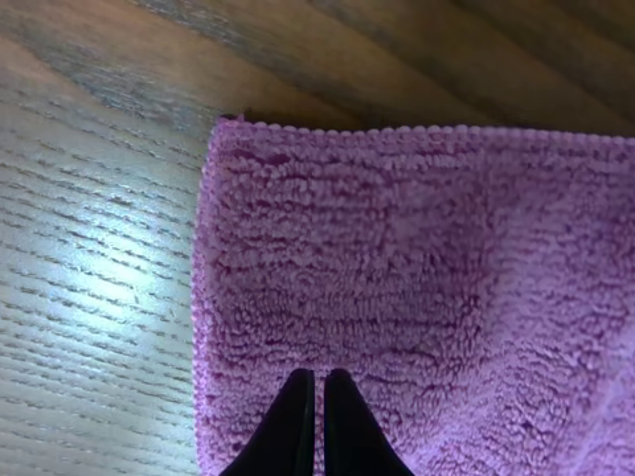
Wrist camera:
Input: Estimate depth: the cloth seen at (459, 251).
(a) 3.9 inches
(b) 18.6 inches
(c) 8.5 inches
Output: (a) 3.9 inches
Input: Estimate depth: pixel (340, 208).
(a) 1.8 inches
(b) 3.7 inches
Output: (b) 3.7 inches
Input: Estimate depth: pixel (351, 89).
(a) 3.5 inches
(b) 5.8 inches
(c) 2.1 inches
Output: (a) 3.5 inches
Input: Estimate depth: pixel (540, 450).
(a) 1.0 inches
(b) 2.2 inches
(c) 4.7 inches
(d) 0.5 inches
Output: (c) 4.7 inches
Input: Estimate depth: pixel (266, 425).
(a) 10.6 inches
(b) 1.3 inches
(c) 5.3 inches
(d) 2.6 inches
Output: (d) 2.6 inches
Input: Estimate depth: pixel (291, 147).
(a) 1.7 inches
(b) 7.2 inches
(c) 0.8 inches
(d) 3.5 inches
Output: (d) 3.5 inches
